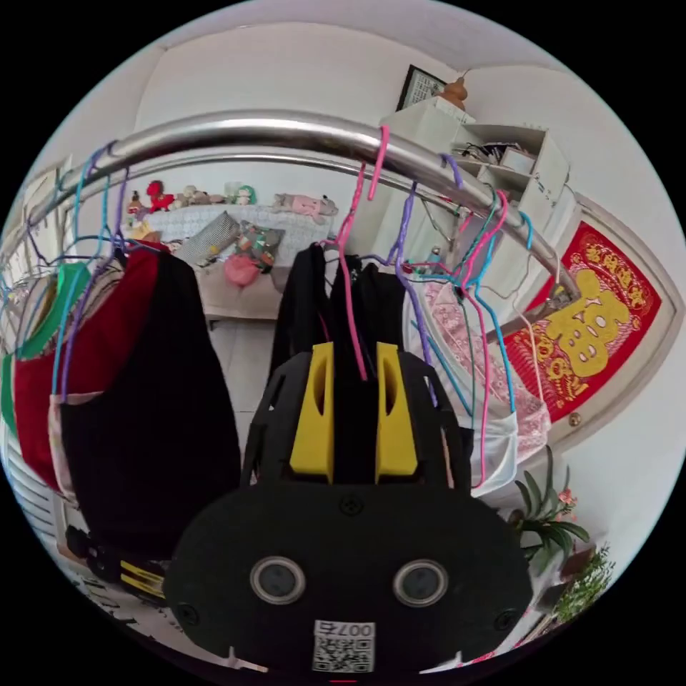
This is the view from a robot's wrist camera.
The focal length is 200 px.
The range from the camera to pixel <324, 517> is 42 mm.
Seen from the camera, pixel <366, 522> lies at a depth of 40 mm.
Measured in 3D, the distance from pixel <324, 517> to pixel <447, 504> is 35 mm.
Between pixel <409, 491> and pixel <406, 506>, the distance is 5 mm.
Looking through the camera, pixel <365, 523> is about 40 mm away.
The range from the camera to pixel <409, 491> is 46 mm.
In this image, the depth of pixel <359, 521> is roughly 41 mm.
